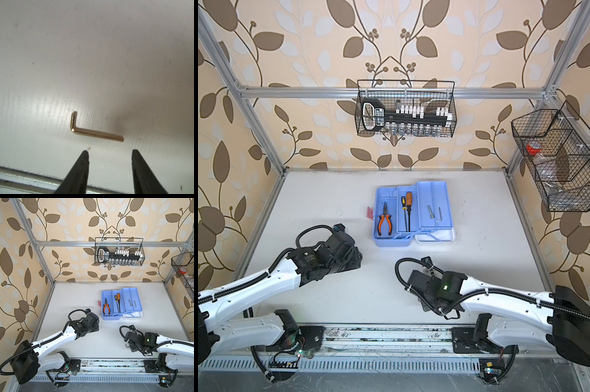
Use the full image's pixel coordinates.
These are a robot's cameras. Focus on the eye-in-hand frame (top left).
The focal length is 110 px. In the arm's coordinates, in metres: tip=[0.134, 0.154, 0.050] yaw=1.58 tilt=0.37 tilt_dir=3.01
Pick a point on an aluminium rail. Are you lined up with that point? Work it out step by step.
Aluminium rail: pixel (1, 174)
Where the gripper would land: (106, 133)
Error right in the picture ≈ -0.133 m
Error up in the picture ≈ -0.048 m
Picture right, in the arm's axes = (cos(yaw), sin(yaw)) = (cos(1.58), sin(1.58)) = (-0.009, 1.000)
Picture up, in the arm's axes = (-sin(yaw), cos(yaw)) = (-1.000, -0.009)
Move = error right * picture right + error up * picture up = -0.133 * (-0.009, 1.000) + (-0.048) * (-1.000, -0.009) = (0.049, -0.133) m
New position = tip + move = (0.134, 0.154) + (0.049, -0.133) = (0.183, 0.021) m
Distance to move = sqrt(0.049^2 + (-0.133)^2) = 0.142 m
Lined up (within 0.02 m)? 0.142 >= 0.02, so no
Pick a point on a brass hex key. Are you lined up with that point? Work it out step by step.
Brass hex key: pixel (97, 132)
Where the gripper would land: (106, 133)
Error right in the picture ≈ -0.012 m
Error up in the picture ≈ 0.001 m
Picture right, in the arm's axes = (cos(yaw), sin(yaw)) = (cos(1.58), sin(1.58)) = (-0.009, 1.000)
Picture up, in the arm's axes = (-sin(yaw), cos(yaw)) = (-1.000, -0.009)
Move = error right * picture right + error up * picture up = -0.012 * (-0.009, 1.000) + 0.001 * (-1.000, -0.009) = (-0.001, -0.012) m
New position = tip + move = (0.134, 0.154) + (-0.001, -0.012) = (0.133, 0.142) m
Distance to move = sqrt((-0.001)^2 + (-0.012)^2) = 0.012 m
Lined up (within 0.02 m)? 0.012 < 0.02, so yes
